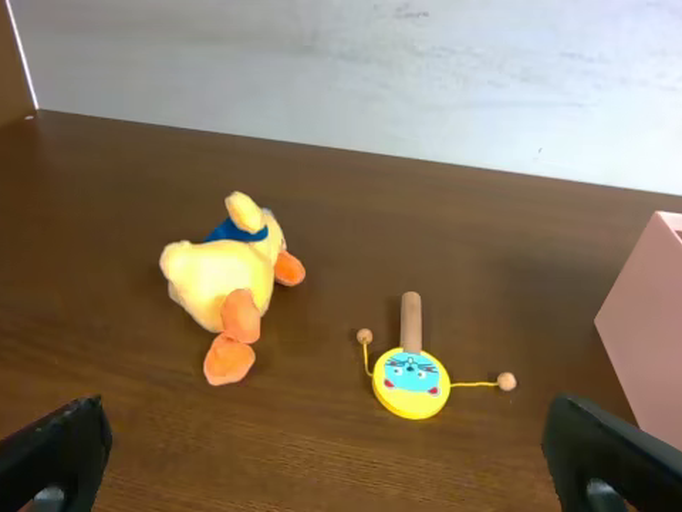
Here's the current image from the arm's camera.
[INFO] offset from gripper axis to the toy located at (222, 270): 7.1 centimetres left and 7.0 centimetres down
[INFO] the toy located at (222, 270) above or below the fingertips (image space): above
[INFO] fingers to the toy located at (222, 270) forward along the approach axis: 19.9 centimetres
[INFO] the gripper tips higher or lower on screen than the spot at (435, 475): higher
